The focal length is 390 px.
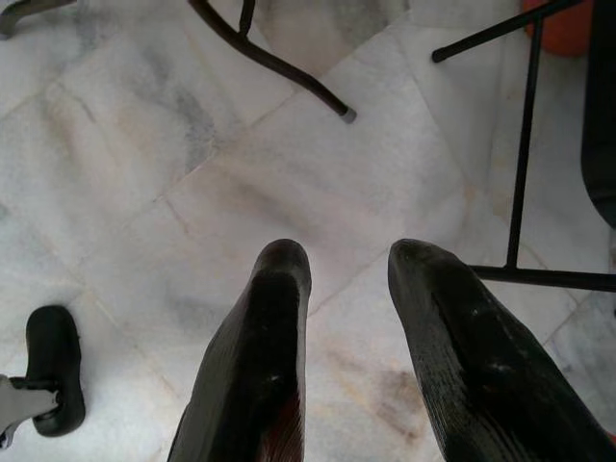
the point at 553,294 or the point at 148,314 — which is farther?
the point at 553,294

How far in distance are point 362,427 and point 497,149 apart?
1.880 feet

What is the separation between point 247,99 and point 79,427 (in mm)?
608

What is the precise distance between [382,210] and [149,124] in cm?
44.0

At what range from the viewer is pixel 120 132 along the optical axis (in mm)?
672

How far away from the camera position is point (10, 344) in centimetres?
61.2

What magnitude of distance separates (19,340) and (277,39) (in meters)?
0.674

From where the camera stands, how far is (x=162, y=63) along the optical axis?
69.4cm

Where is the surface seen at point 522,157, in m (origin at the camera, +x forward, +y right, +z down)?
(0.574, 0.317, -0.105)

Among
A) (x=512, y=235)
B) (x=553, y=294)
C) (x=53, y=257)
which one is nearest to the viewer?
(x=512, y=235)

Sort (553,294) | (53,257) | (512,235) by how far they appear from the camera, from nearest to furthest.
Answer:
(512,235) < (53,257) < (553,294)

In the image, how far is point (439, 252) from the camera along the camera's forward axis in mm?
85

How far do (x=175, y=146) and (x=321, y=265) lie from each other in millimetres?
330

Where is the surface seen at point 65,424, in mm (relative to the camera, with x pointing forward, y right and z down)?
(586, -367, 297)

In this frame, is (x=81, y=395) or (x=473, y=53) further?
(x=473, y=53)

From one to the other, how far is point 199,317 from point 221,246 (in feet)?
0.402

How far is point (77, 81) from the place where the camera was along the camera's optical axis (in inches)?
26.58

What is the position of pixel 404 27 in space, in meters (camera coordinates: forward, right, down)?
(0.763, 0.190, -0.397)

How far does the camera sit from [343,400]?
0.659m

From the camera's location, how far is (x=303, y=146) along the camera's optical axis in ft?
2.307

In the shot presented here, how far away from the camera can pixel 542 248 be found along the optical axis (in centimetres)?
75.0

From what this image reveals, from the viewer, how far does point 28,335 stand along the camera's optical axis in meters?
0.606

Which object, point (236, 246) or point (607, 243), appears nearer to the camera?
point (236, 246)
